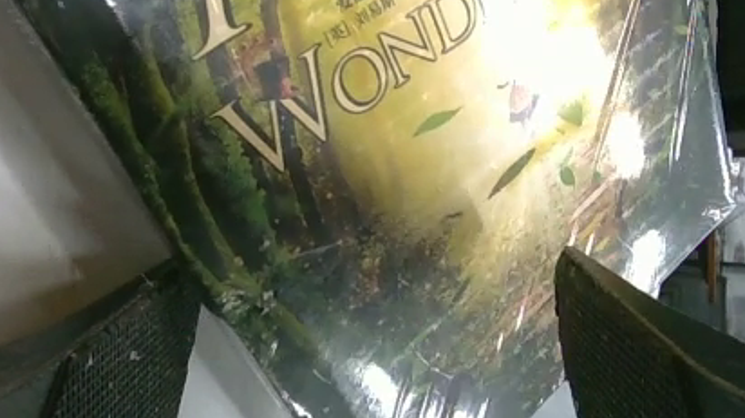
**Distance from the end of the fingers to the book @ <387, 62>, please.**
0.043 metres.

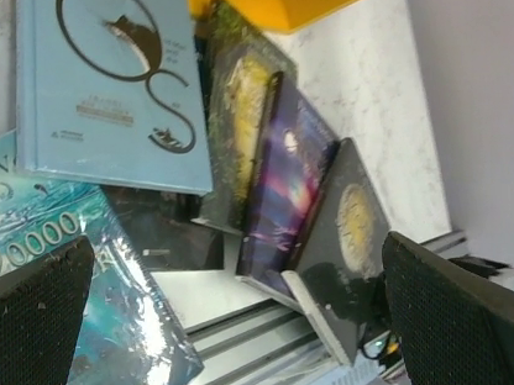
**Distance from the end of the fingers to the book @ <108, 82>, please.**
0.239 metres.

